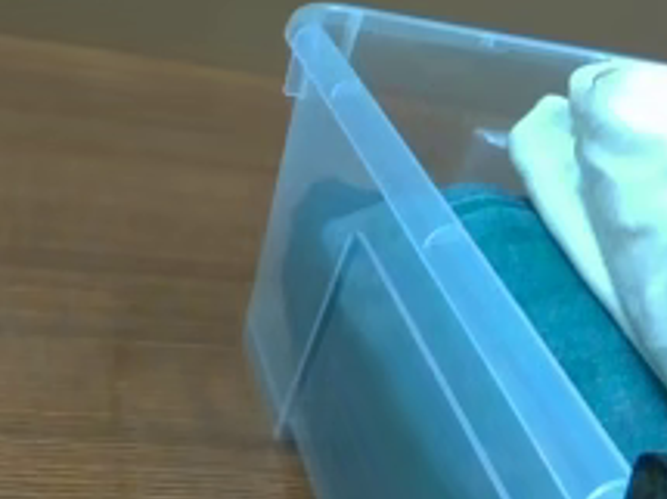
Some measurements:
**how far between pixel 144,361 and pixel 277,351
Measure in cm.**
5.1 cm.

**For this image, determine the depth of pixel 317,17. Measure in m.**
0.362 m.

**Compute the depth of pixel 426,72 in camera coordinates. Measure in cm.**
40.4 cm.

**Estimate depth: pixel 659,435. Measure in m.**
0.285 m.

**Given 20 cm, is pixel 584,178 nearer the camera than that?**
No.

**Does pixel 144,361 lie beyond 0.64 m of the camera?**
No.

